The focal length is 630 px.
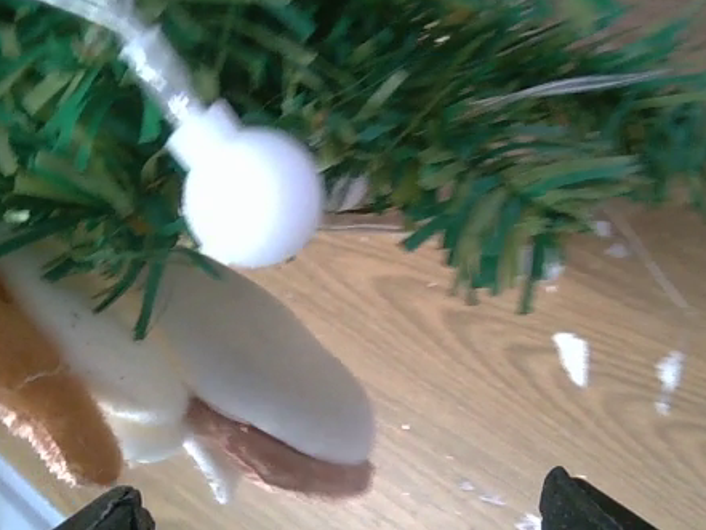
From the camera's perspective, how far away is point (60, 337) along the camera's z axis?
0.09 m

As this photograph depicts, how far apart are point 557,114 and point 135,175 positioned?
0.285 feet

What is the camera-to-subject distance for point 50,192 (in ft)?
0.28

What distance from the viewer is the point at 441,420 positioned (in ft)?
0.86

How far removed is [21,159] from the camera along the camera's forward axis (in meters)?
0.08

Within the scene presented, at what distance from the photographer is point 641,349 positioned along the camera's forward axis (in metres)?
0.24

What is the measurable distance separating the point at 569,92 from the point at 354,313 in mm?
170

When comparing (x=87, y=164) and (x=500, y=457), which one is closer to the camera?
(x=87, y=164)

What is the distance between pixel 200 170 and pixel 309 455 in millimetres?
63

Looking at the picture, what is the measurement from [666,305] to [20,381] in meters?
0.22

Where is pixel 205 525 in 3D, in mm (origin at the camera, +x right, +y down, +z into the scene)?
(-74, 131, 305)

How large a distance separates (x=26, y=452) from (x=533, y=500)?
11.62 inches

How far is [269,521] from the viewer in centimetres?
29.0

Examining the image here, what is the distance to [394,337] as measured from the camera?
0.909 feet

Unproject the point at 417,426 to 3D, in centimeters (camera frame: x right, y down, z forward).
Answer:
(2.7, 7.0, 26.7)

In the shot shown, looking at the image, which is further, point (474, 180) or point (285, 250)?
point (474, 180)

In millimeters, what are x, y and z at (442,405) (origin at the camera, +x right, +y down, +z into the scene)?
(38, 60, 264)

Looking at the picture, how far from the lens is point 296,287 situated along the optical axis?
30.0cm

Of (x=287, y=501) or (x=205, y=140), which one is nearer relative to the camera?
(x=205, y=140)

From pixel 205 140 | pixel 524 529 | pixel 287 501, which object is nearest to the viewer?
pixel 205 140

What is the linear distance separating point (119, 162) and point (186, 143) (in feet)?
0.08

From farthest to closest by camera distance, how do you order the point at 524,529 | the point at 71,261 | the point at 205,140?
the point at 524,529 → the point at 71,261 → the point at 205,140

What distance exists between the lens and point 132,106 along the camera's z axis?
8.2 centimetres
